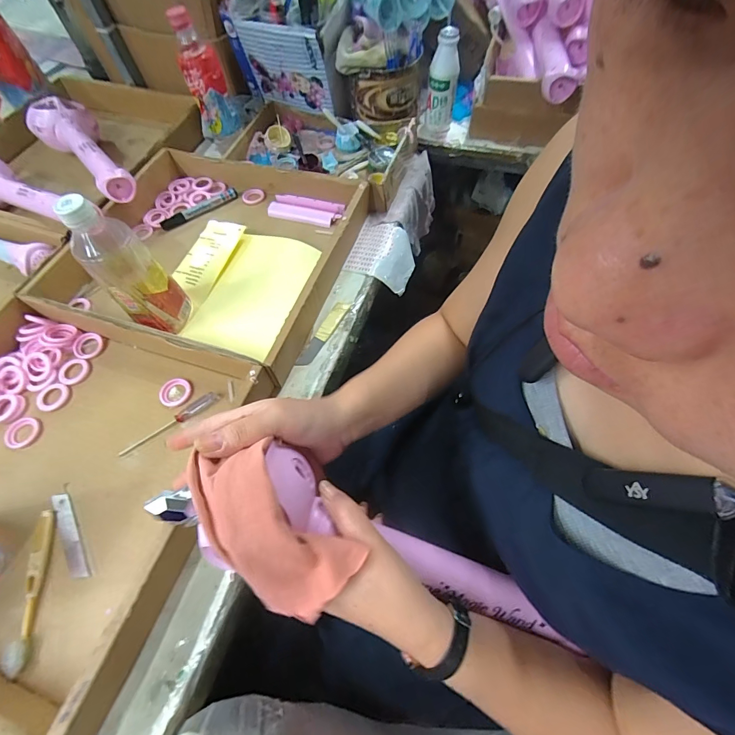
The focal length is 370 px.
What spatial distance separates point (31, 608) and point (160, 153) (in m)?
0.66

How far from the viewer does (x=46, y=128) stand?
0.65 meters

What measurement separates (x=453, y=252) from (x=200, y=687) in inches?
38.34

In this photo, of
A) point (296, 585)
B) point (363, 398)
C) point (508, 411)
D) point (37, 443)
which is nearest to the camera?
point (296, 585)

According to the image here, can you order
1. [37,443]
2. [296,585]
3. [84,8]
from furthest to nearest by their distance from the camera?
1. [84,8]
2. [37,443]
3. [296,585]

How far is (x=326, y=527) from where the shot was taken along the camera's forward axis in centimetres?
27.1

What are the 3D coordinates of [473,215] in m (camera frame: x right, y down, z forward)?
(0.270, -0.386, 0.942)

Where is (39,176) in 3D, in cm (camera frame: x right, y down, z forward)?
(-60.4, -35.1, 68.2)

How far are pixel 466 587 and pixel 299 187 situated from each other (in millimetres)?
603

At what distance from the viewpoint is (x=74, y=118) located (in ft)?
2.13

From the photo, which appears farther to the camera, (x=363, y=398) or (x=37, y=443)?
(x=37, y=443)

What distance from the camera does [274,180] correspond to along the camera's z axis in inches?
24.00

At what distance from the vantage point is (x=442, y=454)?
44.1 centimetres

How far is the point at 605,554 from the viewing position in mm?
214

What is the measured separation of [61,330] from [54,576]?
30.7 centimetres

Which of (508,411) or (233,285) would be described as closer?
(508,411)

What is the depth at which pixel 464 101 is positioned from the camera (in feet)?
2.43

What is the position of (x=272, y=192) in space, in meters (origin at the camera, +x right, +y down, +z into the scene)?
(-0.163, -0.299, 0.633)

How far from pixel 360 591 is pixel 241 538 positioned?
0.09 m

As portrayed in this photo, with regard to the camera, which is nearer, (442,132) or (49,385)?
(49,385)

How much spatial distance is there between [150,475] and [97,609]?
0.413 ft

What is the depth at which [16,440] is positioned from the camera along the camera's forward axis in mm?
438

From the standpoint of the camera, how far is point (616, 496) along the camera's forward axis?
0.649ft
